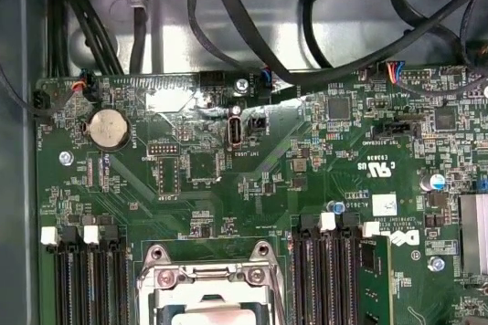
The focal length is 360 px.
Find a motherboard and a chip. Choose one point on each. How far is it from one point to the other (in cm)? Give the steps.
Motherboard: at (314, 226), depth ≈ 18.1 cm
Chip: at (444, 113), depth ≈ 19.4 cm
Gap in the image plane ≈ 9.6 cm
Depth gap = 19.4 − 18.1 = 1.3 cm
Distance = √(gap in the image plane² + depth gap²) = √(9.6² + 1.3²) = 9.7 cm
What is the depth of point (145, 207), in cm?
19.2
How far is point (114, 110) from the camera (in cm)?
18.7
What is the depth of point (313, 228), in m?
0.182
